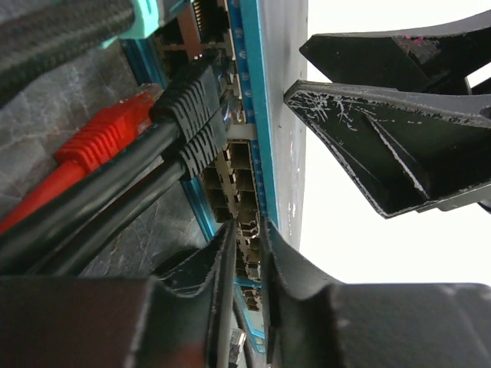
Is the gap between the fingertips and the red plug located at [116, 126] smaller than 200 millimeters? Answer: yes
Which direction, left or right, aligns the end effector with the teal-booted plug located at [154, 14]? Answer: Easy: left.
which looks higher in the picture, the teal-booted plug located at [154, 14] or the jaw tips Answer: In the picture, the teal-booted plug located at [154, 14] appears higher than the jaw tips.
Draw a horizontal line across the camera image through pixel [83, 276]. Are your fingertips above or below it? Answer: In the camera image, the fingertips are above pixel [83, 276].
